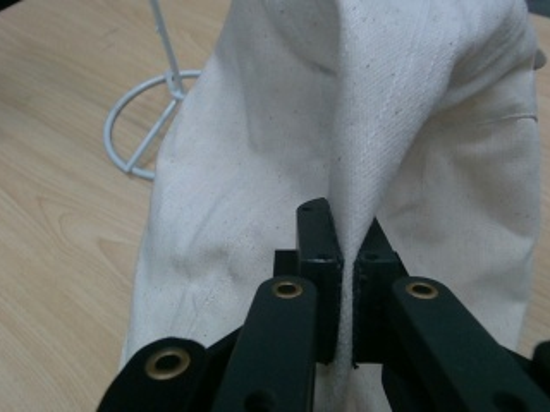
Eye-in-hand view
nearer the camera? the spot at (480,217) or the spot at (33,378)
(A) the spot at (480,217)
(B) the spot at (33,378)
(A)
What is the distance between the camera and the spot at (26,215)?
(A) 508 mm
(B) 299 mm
(B)
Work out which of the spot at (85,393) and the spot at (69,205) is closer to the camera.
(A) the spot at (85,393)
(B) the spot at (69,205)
(A)
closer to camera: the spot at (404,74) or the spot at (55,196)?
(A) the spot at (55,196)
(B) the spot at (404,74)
(B)
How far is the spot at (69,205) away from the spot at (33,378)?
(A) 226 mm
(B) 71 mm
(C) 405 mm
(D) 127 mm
(D)
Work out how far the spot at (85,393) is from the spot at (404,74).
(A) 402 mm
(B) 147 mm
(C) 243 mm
(C)
